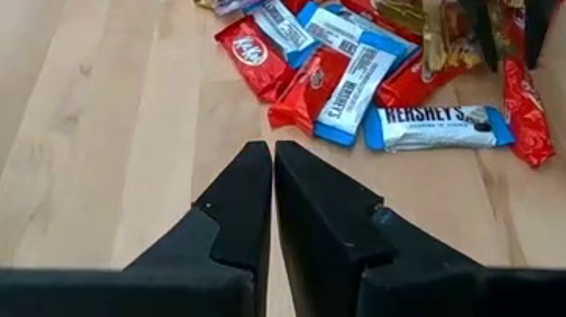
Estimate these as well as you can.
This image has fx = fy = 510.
Q1. What's the overall length of the candy at <404, 127>? In centimetres, please.
A1. 9.1 centimeters

Q2. For the candy at <404, 127>, is its width over 1 centimeter?
A2. yes

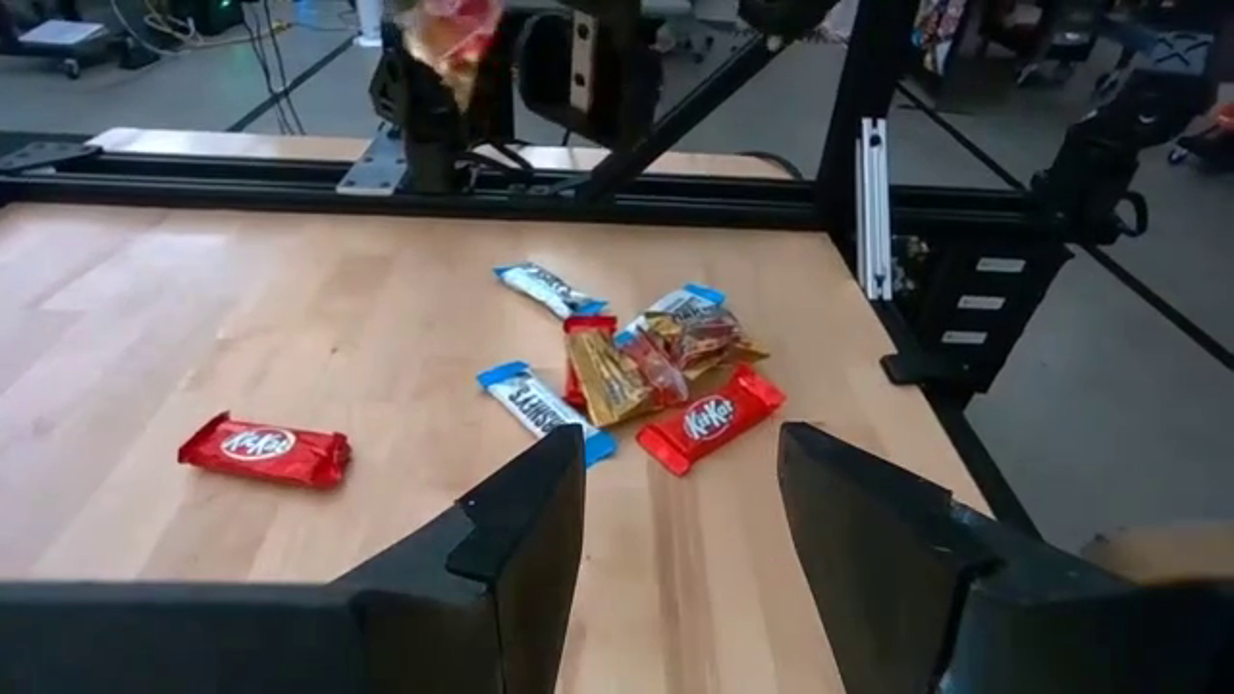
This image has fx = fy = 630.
Q3. What's the overall length of the red candy bar at <251, 450>? In centimetres, please.
A3. 8.2 centimeters

Q4. For the red candy bar at <251, 450>, is its width over 4.2 centimeters?
A4. no

